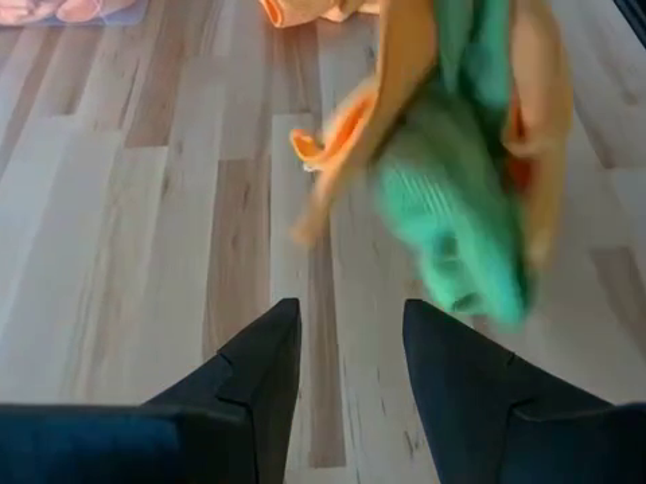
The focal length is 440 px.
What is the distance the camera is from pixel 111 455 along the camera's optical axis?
0.114 ft

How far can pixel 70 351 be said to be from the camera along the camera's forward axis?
27.9 cm

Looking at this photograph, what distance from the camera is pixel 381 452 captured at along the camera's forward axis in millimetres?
248

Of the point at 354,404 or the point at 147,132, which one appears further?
the point at 147,132

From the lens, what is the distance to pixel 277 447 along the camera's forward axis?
75 millimetres

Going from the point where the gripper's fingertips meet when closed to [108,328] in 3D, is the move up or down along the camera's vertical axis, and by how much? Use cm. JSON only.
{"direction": "down", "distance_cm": 3.8}

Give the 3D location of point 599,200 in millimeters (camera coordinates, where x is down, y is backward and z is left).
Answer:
(-31, -334, -212)

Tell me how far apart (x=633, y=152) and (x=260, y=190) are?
30.6 cm

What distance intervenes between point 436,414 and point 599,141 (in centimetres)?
36.9

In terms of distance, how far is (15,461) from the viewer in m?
0.034

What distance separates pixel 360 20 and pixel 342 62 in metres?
0.069

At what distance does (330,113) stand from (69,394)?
291 mm

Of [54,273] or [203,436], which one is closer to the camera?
[203,436]

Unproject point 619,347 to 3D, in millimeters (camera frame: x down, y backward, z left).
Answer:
(67, -277, -189)

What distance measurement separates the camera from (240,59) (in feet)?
1.397

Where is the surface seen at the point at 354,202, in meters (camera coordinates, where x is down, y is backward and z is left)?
(-0.030, -0.336, -0.024)

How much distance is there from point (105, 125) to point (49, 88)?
8.4 centimetres

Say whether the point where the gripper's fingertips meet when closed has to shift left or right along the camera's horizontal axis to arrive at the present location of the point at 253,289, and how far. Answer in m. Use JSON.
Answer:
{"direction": "left", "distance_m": 0.057}

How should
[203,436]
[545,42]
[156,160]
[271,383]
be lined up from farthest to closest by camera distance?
[156,160]
[545,42]
[271,383]
[203,436]

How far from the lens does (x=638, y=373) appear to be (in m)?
0.268

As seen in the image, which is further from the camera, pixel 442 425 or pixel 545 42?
pixel 545 42

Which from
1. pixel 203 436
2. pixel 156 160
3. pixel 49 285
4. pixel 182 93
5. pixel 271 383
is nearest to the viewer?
pixel 203 436

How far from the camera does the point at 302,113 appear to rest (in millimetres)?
386

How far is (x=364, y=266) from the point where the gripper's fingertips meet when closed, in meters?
0.200

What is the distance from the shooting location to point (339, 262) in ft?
1.018

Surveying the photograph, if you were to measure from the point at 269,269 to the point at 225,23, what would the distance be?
0.978 feet

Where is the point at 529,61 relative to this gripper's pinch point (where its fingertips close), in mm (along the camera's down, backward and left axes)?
(-97, -76, -79)
